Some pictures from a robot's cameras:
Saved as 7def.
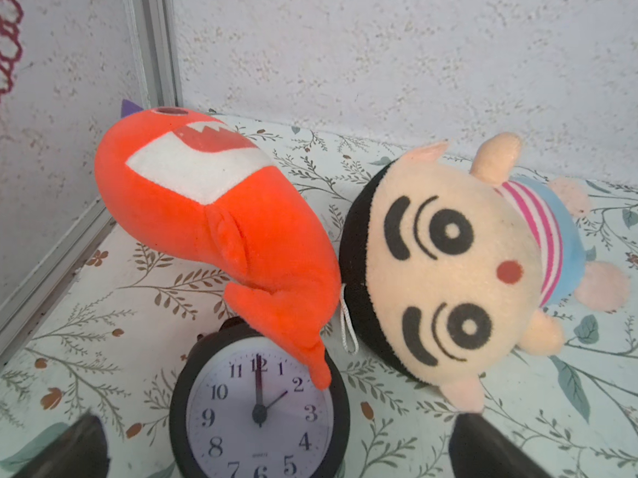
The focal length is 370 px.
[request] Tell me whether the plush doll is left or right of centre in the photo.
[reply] right
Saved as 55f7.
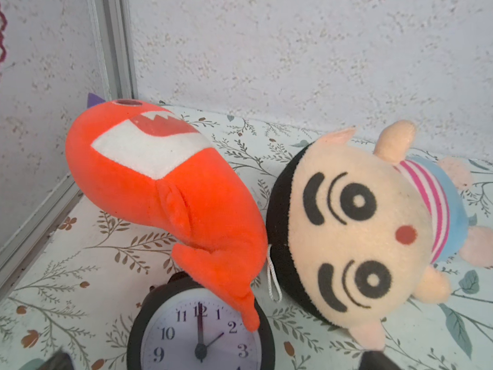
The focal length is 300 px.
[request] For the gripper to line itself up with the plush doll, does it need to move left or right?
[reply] right
